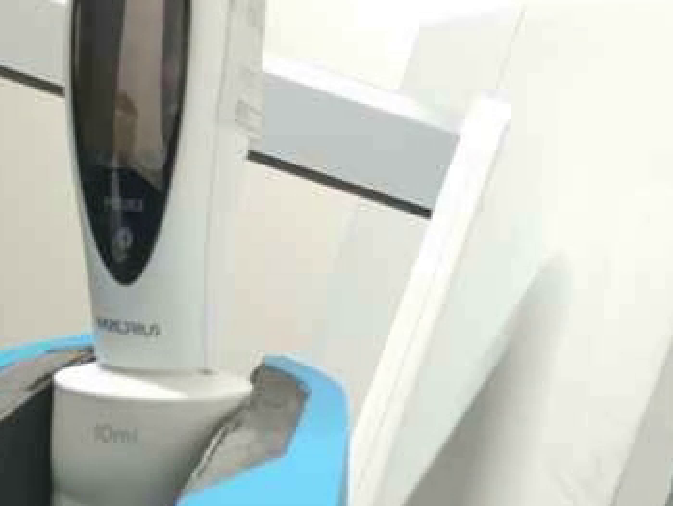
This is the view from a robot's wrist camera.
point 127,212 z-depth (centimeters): 11.8
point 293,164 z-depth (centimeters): 39.6
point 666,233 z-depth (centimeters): 35.2
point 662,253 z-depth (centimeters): 35.0
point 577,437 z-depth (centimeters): 36.2
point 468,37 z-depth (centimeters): 56.7
